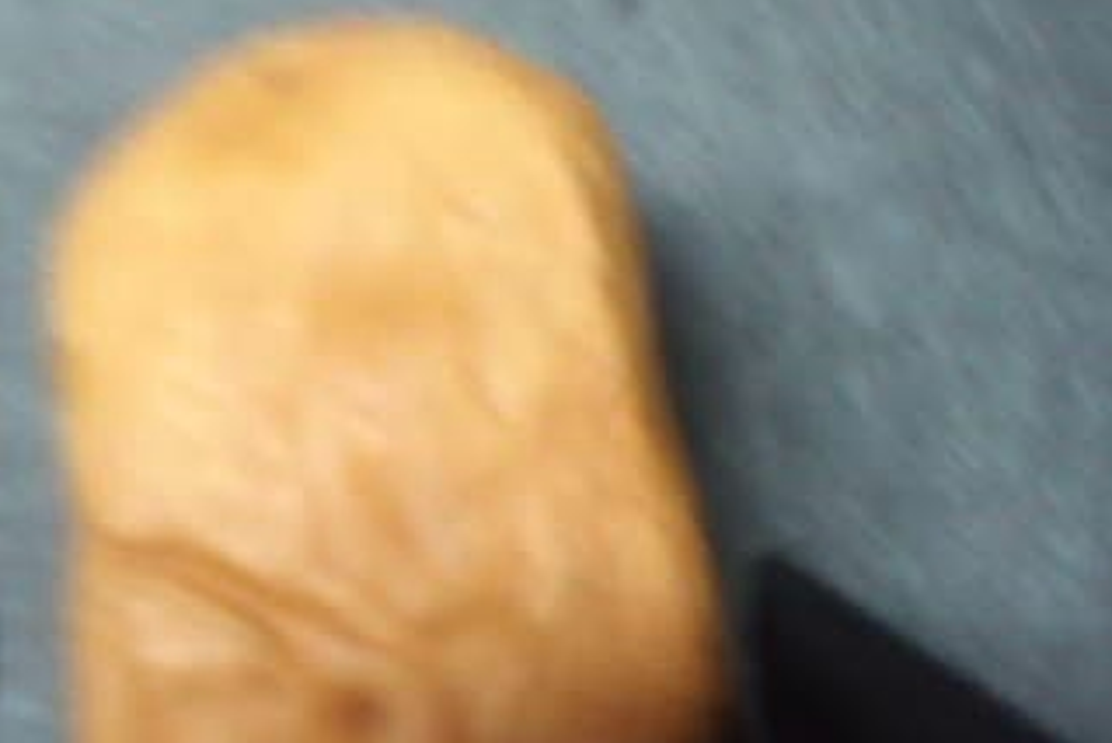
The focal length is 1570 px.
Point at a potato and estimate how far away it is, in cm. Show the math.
Position in the image: (399, 563)
Edge pixels: (69, 610), (702, 530)
Size in the image = √((702 − 69)² + (610 − 530)²) = 638 px
Physical size ≈ 4.4 cm
Distance = focal length × physical size / size in the image = 1570 × 4.4 / 638 = 10.8 cm
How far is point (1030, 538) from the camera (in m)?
0.151
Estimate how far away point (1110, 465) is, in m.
0.153
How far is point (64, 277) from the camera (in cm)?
11.7
